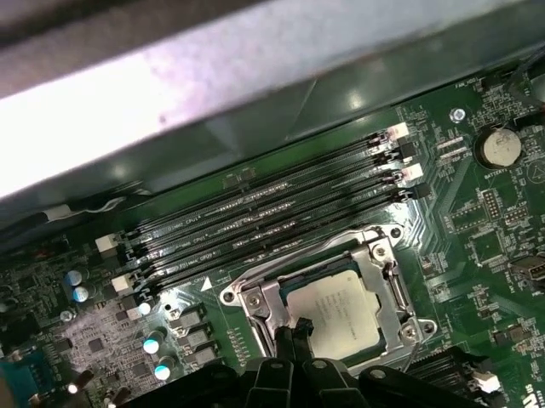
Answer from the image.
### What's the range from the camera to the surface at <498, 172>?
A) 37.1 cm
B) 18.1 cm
B) 18.1 cm

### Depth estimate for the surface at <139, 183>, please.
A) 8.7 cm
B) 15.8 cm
B) 15.8 cm

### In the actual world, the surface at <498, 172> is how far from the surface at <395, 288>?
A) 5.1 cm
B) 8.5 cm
B) 8.5 cm

